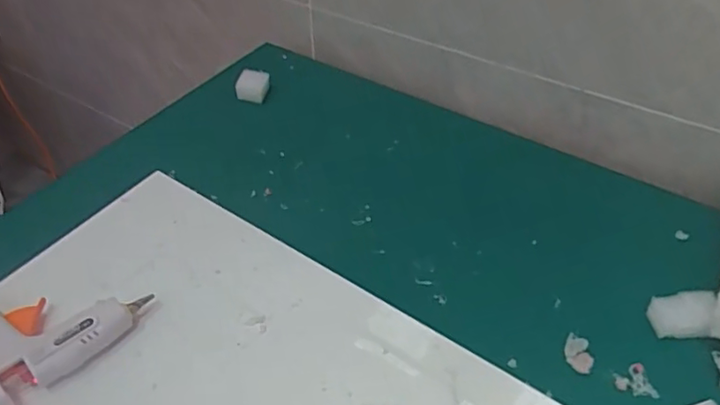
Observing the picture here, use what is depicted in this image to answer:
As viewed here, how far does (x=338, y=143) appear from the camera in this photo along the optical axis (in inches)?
25.29

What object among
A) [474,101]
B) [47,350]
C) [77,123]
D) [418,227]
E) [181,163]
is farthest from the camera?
[77,123]

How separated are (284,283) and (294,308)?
0.03 m

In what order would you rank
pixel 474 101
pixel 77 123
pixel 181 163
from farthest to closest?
1. pixel 77 123
2. pixel 474 101
3. pixel 181 163

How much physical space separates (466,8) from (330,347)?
0.42 m

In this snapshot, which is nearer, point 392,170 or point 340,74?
point 392,170

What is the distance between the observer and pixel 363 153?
0.63m

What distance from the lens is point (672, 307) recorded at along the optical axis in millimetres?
470

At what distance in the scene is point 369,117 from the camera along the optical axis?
67.9cm

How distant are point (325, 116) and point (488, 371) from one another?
0.36 meters

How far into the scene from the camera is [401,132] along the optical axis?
2.152ft

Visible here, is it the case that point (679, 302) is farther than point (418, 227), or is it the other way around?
point (418, 227)

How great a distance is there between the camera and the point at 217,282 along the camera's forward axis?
0.50 meters

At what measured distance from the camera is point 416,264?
1.706ft

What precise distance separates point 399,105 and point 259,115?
162mm

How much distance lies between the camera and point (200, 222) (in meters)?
0.55

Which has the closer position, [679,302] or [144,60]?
[679,302]

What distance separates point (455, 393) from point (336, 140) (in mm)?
316

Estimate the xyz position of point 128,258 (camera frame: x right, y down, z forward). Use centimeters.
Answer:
(-21.0, 5.0, 51.9)

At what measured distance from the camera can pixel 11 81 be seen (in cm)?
141.6

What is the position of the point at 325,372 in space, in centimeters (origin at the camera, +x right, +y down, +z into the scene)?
(-2.6, 12.8, 43.4)

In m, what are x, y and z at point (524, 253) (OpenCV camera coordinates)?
(0.146, 0.047, 0.538)

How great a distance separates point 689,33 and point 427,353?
36.1 cm
